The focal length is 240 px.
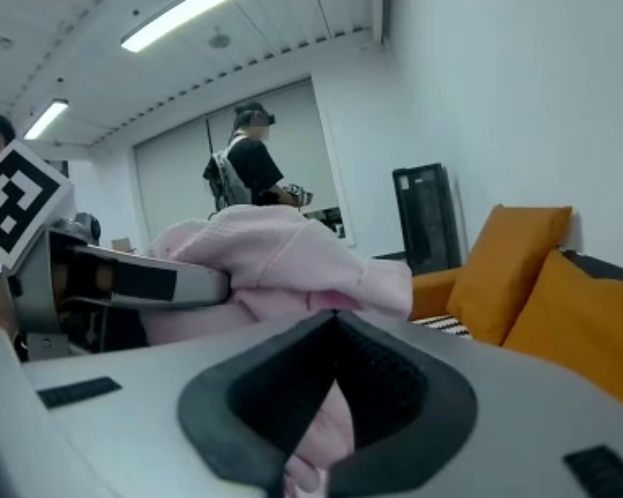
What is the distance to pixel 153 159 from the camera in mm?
3689

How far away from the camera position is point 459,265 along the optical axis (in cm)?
189.3

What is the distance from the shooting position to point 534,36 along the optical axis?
1.247ft

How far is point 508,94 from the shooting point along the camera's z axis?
64.6 centimetres

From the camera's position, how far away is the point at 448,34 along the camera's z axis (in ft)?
2.940

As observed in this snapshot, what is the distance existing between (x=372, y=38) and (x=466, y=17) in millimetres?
2177

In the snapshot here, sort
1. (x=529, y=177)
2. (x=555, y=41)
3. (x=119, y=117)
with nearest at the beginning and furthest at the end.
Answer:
(x=555, y=41), (x=529, y=177), (x=119, y=117)

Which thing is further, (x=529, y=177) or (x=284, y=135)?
(x=284, y=135)

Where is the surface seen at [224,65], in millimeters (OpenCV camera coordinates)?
(-1216, -2289, 2559)

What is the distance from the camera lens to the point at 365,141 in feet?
8.730

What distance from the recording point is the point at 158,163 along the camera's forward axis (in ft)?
12.054

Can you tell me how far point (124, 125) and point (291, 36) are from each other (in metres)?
3.382

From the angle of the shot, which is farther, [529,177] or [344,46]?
[344,46]

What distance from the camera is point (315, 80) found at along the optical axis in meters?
2.593

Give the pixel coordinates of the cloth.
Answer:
[266, 258]

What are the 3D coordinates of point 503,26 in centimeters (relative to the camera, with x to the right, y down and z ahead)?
(69.6, -77.3, 48.6)

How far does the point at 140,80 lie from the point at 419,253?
377.0 cm

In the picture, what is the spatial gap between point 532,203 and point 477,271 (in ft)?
1.178
